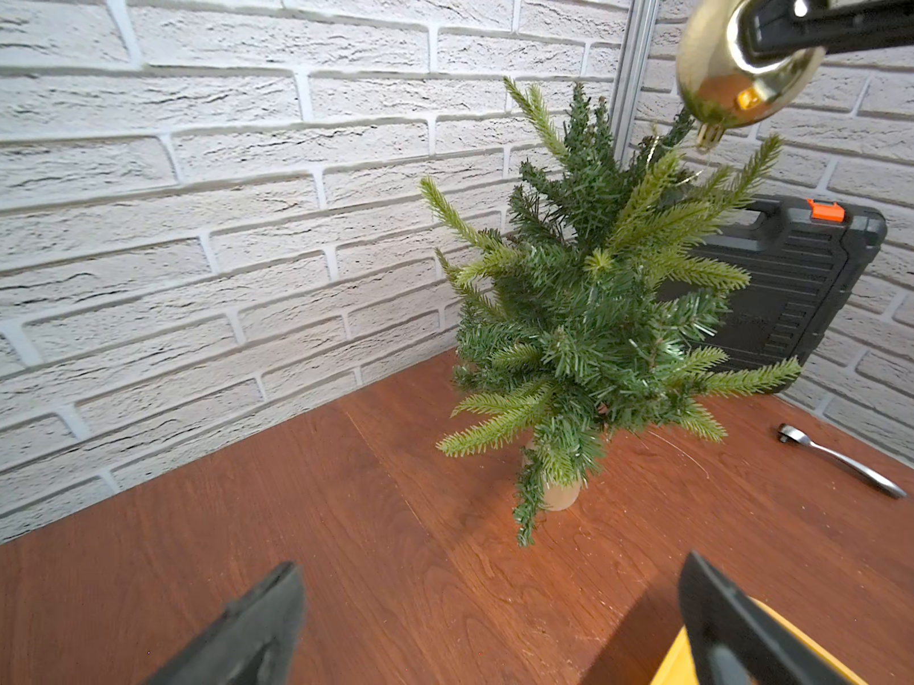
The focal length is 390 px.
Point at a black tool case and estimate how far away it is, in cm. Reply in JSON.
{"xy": [808, 246], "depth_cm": 52.7}
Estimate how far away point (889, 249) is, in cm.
57.0
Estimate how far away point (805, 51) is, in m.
0.168
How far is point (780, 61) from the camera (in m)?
0.169
